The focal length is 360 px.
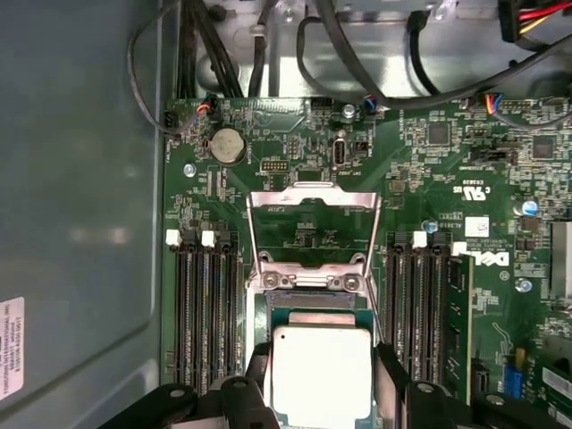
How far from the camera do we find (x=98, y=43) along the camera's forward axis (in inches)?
6.04

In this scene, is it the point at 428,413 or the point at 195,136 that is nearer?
the point at 428,413

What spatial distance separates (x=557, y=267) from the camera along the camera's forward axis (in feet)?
0.633

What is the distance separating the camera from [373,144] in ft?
0.677

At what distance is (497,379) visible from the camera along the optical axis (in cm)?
20.1

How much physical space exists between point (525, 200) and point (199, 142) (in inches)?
7.56

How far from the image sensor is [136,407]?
0.095 metres

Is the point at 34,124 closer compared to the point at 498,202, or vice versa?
the point at 34,124

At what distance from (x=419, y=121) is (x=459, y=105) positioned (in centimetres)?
2.5

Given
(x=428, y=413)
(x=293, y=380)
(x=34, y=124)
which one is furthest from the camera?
(x=293, y=380)

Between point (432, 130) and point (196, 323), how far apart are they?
0.179 m

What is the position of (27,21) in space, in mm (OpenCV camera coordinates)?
(-84, -65, 115)

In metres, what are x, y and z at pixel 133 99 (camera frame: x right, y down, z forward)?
(-0.079, -0.063, 0.183)

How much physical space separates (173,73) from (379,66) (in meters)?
0.131

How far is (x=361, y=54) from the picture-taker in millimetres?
221

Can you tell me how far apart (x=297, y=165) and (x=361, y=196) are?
6.1cm

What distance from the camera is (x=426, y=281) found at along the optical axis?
200 millimetres

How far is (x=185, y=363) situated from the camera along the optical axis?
212 mm

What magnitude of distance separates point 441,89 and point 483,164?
0.054m

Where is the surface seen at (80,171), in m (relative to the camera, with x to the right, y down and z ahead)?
(-0.083, -0.020, 0.143)

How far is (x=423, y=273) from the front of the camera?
200 mm

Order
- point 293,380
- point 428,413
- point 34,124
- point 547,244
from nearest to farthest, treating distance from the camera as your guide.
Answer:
point 428,413, point 34,124, point 293,380, point 547,244
